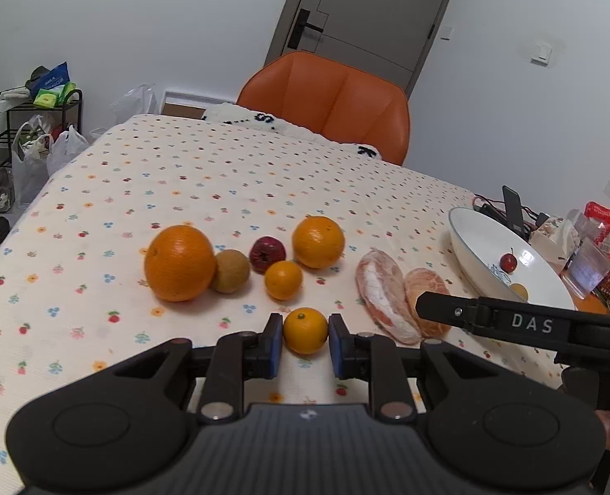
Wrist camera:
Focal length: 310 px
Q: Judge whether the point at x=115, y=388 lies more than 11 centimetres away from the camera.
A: no
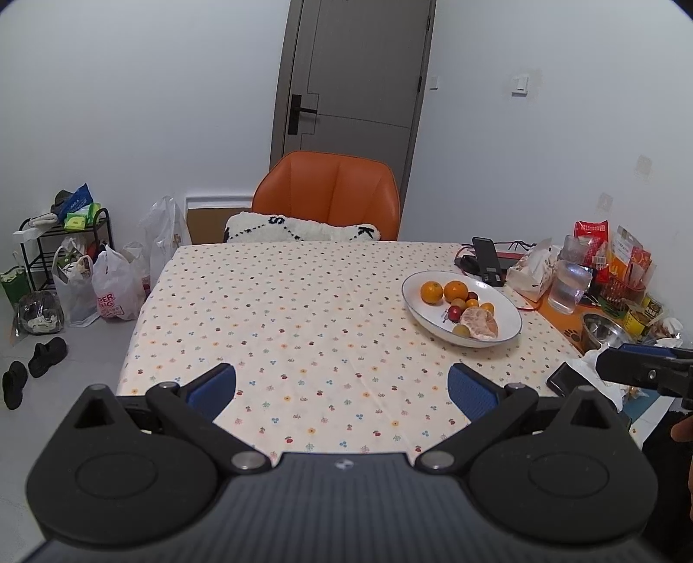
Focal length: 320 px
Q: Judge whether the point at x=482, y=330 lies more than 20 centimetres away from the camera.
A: yes
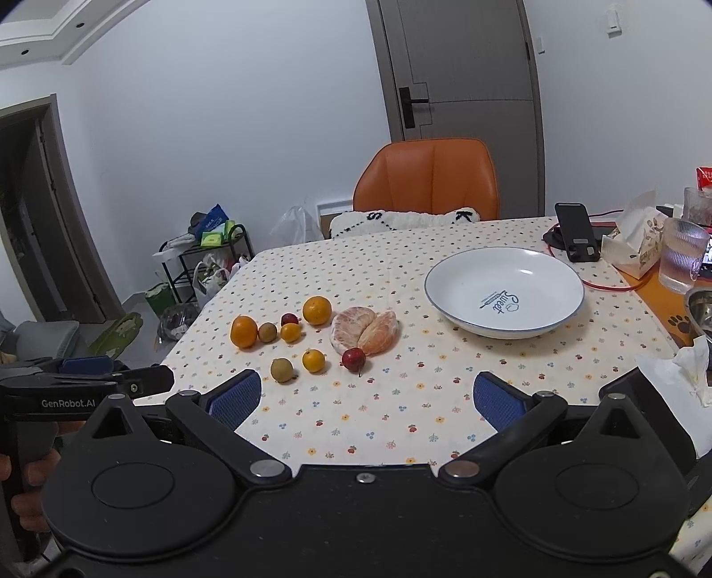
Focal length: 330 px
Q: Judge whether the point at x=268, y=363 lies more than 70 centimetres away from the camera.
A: no
